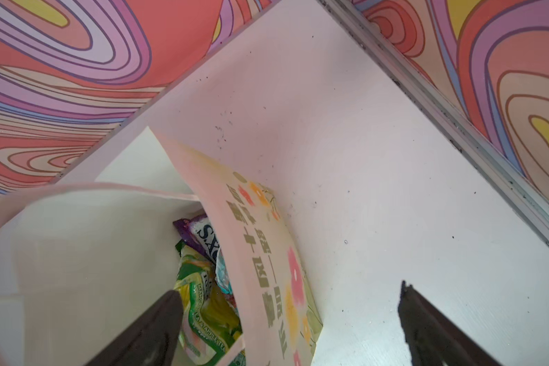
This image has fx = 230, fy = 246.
<question>In the wrist camera image, does the gripper need to move up or down to point straight at the green packet?</question>
<answer>Down.</answer>
<question>Estimate how far from the lens the green packet is. Round it.</question>
<answer>22 cm.</answer>
<question>How far do I shift left or right to line up with the green packet? Round it.</question>
<answer>Left 7 cm.</answer>
